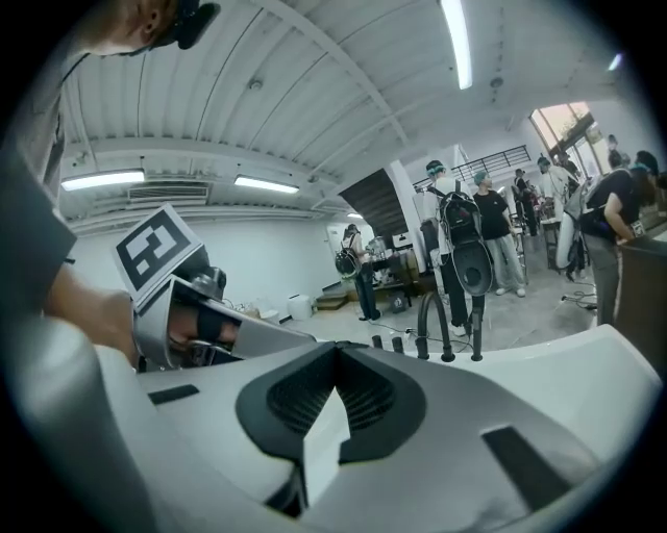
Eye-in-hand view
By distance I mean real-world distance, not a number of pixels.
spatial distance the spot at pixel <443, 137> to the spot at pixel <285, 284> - 4.30 metres
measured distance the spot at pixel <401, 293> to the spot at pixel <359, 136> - 2.35 metres
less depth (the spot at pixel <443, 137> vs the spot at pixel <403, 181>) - The spot at pixel <443, 137>
